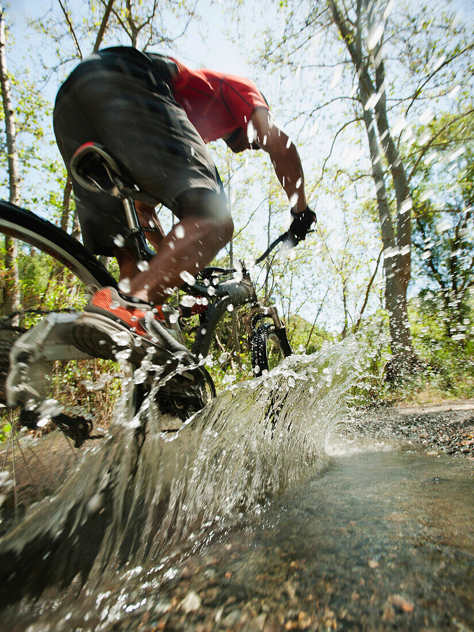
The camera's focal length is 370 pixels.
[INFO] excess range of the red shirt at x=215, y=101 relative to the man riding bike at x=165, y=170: 25.5 cm
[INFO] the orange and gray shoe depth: 93.2 cm
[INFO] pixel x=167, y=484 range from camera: 91.7 cm
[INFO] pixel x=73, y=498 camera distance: 77.0 cm
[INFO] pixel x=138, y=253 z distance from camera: 138.2 cm
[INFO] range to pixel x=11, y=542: 68.7 cm
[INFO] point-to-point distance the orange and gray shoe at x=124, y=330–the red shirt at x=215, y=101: 91.9 cm
